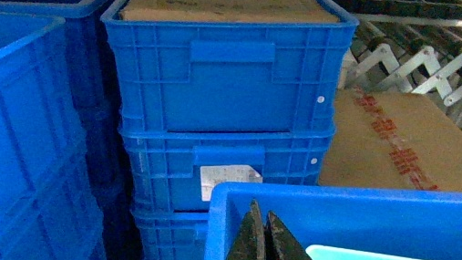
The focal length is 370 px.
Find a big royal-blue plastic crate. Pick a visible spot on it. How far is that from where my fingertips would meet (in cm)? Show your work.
Where the fingertips would meet: at (259, 227), depth ~ 10.0 cm
Big royal-blue plastic crate: at (191, 76), depth ~ 48.7 cm
Forward = object depth - fingertip depth = 48.7 - 10.0 = 38.7 cm
Right of the fingertips ~ -5.6 cm
Down from the fingertips ~ -11.2 cm
Straight-line distance = sqrt(forward**2 + right**2 + down**2) = sqrt(38.7**2 + (-5.6)**2 + (-11.2)**2) = 40.7 cm
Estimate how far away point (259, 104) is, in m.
0.518
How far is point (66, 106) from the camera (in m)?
0.467
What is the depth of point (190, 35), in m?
0.457
